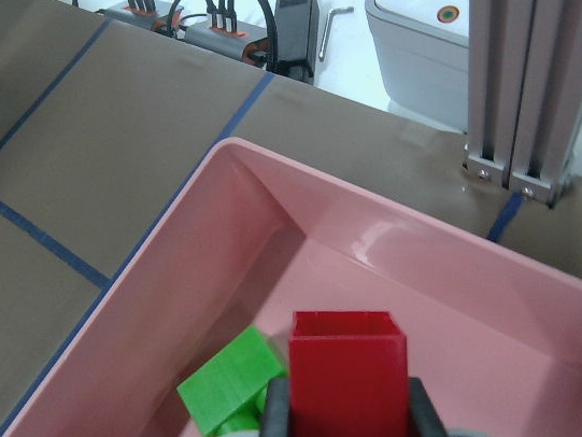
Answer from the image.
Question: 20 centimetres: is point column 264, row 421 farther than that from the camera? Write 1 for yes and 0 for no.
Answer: 0

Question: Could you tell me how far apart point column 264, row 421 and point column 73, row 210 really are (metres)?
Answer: 0.394 metres.

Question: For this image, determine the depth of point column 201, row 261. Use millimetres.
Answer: 335 millimetres.

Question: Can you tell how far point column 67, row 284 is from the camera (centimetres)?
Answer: 43.1 centimetres.

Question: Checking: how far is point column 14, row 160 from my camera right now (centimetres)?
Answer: 52.6 centimetres.

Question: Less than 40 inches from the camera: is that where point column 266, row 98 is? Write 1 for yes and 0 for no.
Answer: 1

